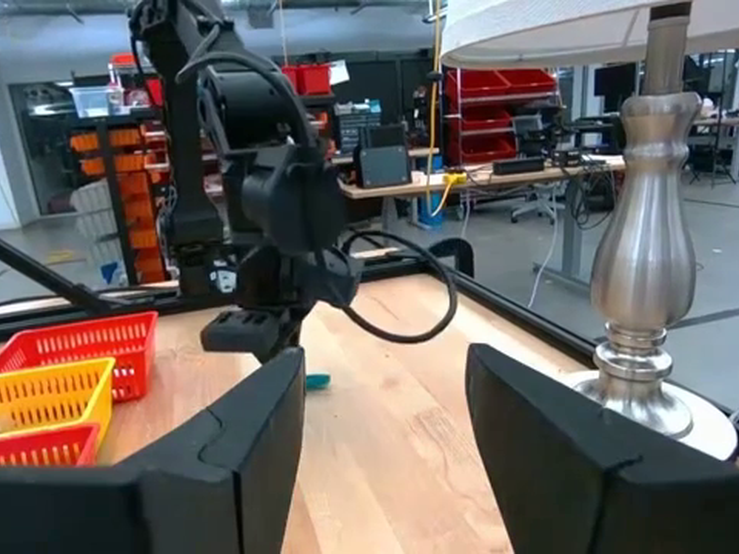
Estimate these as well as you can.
the surface at column 716, row 331 camera distance (m):
2.4
camera-to-surface at column 728, row 88 distance (m):
5.2
the surface at column 728, row 88–the surface at column 705, row 374 distance (m):
4.5
the surface at column 705, row 374 range from camera (m):
2.0
the surface at column 407, row 491 or the surface at column 217, row 320 nearer camera:
surface at column 407, row 491
